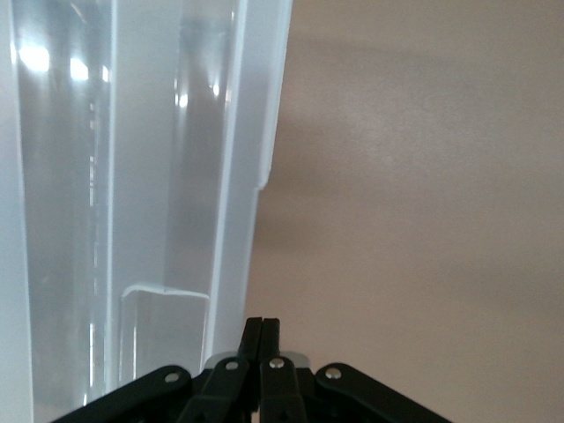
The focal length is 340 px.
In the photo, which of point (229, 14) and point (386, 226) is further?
point (386, 226)

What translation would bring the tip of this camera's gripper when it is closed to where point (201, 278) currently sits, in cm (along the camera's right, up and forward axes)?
(-4.3, 1.7, 5.9)

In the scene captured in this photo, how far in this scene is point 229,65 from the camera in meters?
0.238

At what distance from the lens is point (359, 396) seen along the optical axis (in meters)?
0.098

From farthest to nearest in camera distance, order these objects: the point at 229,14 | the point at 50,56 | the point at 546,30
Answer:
the point at 546,30 → the point at 229,14 → the point at 50,56

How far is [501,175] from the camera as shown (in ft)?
0.941

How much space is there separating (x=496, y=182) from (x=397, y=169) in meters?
0.085

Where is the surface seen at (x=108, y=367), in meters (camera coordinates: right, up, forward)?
(-0.107, -0.094, 0.206)

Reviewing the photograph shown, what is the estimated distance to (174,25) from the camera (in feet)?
0.680

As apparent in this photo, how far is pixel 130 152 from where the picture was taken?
0.195 meters

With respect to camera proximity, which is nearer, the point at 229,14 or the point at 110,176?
the point at 110,176

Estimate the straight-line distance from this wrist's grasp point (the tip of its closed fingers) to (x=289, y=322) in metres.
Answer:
0.177

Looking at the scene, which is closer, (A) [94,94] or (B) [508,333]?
(A) [94,94]

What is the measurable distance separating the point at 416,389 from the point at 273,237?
0.693ft

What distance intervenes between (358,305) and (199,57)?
0.250 metres

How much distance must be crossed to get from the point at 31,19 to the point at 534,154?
35.6 centimetres

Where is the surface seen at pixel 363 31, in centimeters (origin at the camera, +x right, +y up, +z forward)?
(6.3, 14.5, 27.1)

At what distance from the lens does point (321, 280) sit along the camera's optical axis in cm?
32.1

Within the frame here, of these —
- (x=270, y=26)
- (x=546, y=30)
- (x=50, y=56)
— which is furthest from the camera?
(x=546, y=30)

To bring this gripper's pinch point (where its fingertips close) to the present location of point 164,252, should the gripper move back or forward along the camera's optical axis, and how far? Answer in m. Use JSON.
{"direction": "forward", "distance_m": 0.049}

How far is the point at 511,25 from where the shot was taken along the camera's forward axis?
0.262 m

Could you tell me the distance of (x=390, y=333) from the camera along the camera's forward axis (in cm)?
32.8

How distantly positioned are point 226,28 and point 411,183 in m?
0.190

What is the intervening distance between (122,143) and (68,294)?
9.8 centimetres

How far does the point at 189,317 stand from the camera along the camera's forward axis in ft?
0.684

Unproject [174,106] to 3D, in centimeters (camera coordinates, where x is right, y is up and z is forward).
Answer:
(-7.0, 6.9, 21.8)

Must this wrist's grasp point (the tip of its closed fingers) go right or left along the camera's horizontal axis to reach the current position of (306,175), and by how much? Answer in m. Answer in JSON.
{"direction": "right", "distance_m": 0.030}
